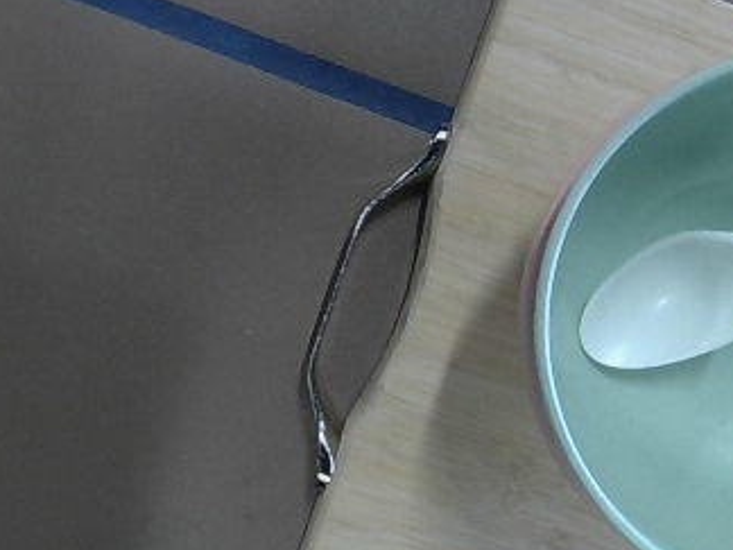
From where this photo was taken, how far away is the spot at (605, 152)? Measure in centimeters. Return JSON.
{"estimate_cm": 25.2}
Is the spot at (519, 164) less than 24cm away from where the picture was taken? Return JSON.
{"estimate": false}
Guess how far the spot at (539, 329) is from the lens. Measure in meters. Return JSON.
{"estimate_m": 0.249}
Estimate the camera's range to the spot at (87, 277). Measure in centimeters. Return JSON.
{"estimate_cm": 31.7}
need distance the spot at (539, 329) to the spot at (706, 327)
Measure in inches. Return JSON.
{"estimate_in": 2.6}
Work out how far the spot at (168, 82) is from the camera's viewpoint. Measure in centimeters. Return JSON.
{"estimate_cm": 31.9}
